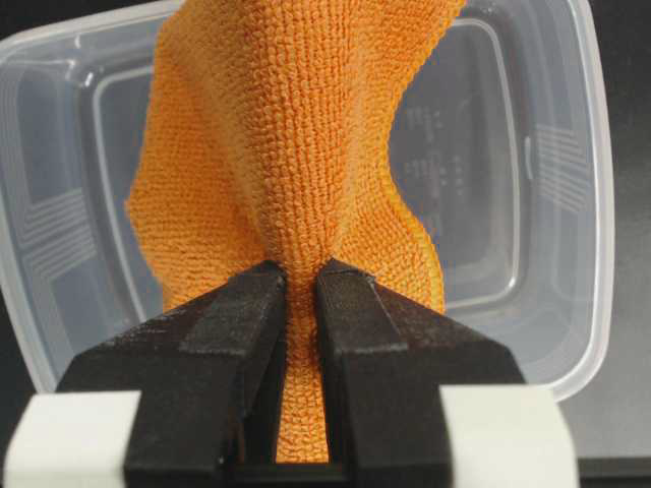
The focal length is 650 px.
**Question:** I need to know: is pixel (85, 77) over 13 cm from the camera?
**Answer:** Yes

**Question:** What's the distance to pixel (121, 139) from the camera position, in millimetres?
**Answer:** 267 mm

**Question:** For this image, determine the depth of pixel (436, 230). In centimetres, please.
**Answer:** 27.4 cm

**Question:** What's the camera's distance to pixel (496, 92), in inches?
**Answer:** 10.2 in

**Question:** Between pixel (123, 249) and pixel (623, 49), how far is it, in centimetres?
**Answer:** 22.0 cm

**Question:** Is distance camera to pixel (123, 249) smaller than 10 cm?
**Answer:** No

